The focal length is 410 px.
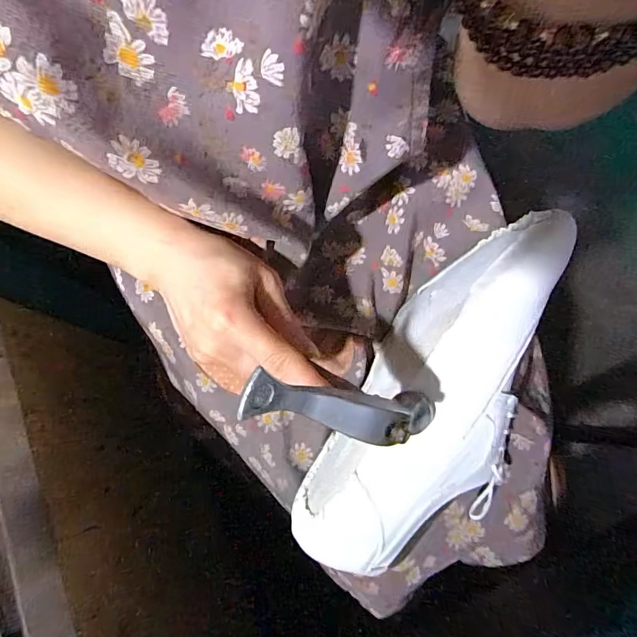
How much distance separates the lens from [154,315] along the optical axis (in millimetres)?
353

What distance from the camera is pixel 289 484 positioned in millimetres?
333

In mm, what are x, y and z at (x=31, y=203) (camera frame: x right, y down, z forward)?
(-191, -76, 273)

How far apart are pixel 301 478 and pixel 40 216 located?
10.60 inches

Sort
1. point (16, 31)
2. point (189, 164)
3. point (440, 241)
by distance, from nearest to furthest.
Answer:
1. point (16, 31)
2. point (189, 164)
3. point (440, 241)

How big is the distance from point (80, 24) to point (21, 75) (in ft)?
0.102

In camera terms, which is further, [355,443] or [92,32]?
[355,443]

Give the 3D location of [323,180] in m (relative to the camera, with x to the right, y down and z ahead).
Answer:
(0.003, -0.095, 0.284)

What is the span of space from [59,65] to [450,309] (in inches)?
9.50

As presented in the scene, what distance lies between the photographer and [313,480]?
316mm

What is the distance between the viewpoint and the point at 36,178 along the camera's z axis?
0.879ft

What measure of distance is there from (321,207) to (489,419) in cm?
18.5

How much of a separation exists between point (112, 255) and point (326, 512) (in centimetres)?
22.5

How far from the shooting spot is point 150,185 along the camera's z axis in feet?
0.682

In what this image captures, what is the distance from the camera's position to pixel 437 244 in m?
0.338

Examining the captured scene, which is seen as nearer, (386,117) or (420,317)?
(386,117)

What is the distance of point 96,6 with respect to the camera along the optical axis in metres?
0.165

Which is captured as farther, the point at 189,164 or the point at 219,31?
the point at 189,164

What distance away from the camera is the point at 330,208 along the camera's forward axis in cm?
29.3

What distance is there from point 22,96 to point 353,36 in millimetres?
150

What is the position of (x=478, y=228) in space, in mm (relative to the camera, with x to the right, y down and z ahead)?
(130, -73, 335)

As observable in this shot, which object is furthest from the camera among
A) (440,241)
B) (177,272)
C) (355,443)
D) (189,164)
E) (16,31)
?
(440,241)

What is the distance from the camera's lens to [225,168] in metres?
0.238
